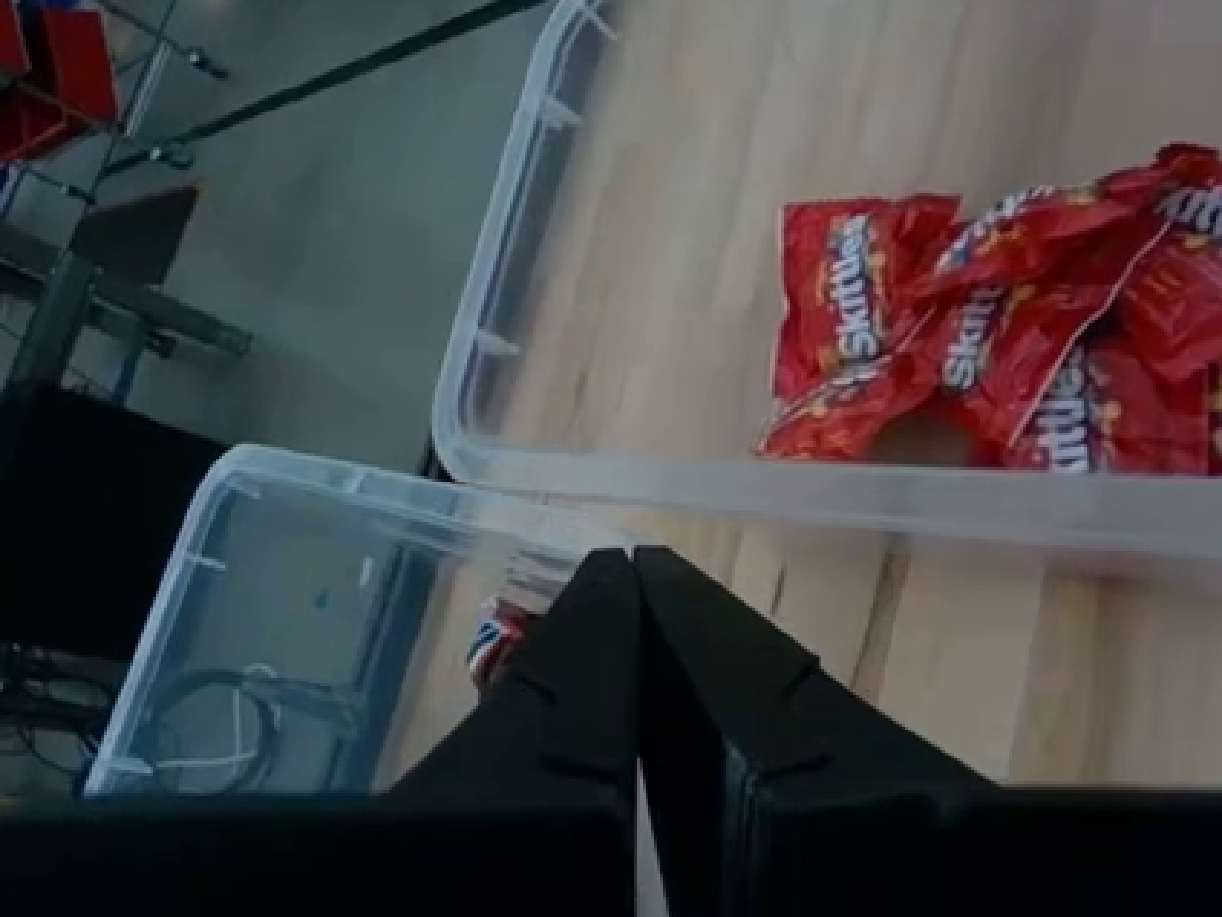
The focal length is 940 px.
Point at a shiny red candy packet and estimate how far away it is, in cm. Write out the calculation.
Position in the image: (1116, 419)
Edge pixels: (1103, 472), (1106, 337)
Size in the image = √((1106 - 1103)² + (472 - 337)²) = 135 px
Actual size ≈ 4.1 cm
Distance from the camera = focal length · actual size / size in the image = 940 · 4.1 / 135 = 28.5 cm
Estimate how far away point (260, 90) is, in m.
3.378
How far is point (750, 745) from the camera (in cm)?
6.3
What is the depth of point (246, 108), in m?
3.424
